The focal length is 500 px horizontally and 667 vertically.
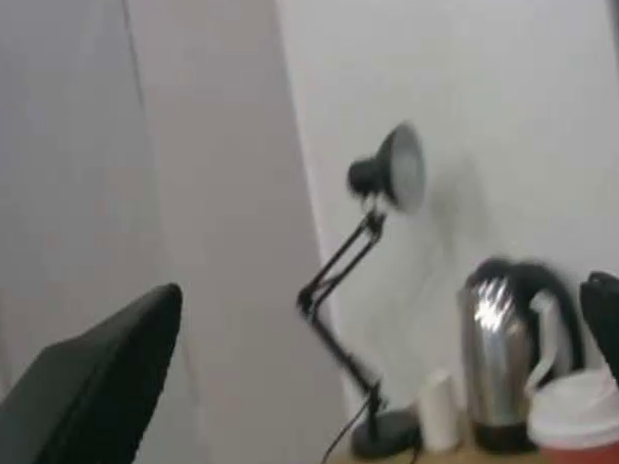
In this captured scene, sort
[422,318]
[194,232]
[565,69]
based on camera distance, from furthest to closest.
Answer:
[194,232] > [422,318] > [565,69]

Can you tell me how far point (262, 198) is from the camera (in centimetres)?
135.6

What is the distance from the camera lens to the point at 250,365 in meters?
1.338

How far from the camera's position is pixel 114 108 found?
126.3 cm

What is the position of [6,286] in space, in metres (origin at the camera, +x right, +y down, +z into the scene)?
(-0.698, 0.095, 1.184)

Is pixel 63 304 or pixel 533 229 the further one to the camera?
pixel 63 304

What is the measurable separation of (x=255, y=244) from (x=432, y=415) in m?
0.648

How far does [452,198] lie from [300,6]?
0.582 m

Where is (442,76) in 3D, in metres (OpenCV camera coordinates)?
(0.261, -0.227, 0.959)

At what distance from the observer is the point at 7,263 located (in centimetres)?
118.5

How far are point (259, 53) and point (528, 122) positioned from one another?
77.5cm

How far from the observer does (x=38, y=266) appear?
1202 mm

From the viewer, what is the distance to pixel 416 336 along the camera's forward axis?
1.141 m

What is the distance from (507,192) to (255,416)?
804 mm

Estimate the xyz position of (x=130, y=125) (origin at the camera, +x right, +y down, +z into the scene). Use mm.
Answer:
(-447, -198, 1272)

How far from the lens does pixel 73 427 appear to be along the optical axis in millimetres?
82

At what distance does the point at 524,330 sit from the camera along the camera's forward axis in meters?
0.781

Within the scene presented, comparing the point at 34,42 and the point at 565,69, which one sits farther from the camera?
the point at 34,42

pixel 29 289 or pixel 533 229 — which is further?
pixel 29 289

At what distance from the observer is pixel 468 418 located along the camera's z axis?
85.4 cm

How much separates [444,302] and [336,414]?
48.9cm

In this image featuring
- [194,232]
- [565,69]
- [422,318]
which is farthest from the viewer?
[194,232]

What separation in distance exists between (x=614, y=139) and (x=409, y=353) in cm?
60.1
